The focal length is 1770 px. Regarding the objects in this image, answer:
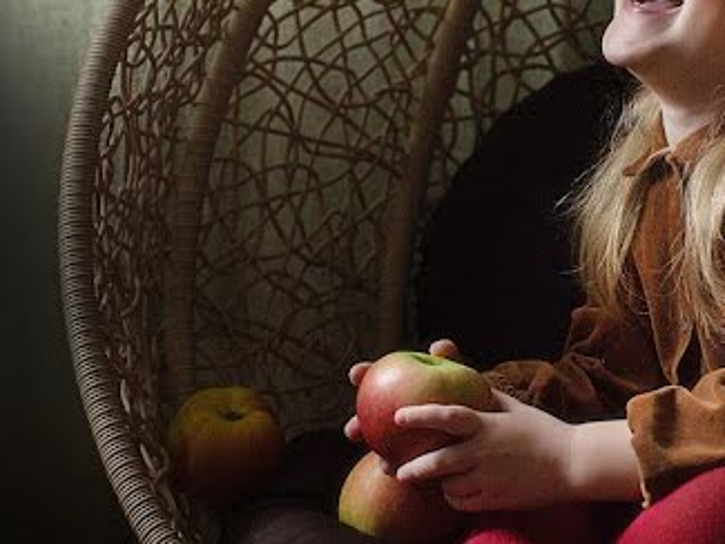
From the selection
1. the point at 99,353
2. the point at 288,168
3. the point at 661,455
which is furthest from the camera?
the point at 288,168

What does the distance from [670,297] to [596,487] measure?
197 mm

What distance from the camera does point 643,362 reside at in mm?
1235

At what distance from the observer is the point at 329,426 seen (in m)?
1.41

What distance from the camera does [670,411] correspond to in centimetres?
101

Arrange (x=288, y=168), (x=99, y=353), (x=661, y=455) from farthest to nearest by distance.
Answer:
(x=288, y=168), (x=99, y=353), (x=661, y=455)

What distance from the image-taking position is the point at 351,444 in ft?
4.25

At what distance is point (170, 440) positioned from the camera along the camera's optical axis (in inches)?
49.0

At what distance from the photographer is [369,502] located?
113 cm

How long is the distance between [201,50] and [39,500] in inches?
16.2

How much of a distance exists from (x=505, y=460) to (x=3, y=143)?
1.95 feet

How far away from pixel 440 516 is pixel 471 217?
356mm

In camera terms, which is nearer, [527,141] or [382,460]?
[382,460]

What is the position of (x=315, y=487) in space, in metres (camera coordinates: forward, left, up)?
(1.23, 0.03, -0.15)

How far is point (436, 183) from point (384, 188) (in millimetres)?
75

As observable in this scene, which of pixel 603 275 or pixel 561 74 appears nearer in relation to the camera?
pixel 603 275

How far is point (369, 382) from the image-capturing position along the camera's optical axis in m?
1.09

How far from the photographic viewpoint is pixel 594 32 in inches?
60.7

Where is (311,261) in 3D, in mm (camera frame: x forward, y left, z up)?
(1454, 42, 8)

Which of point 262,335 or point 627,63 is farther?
point 262,335

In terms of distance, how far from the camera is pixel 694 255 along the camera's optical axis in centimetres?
112

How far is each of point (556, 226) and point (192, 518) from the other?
37 centimetres

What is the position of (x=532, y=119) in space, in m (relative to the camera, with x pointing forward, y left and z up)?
(1.43, -0.14, 0.12)
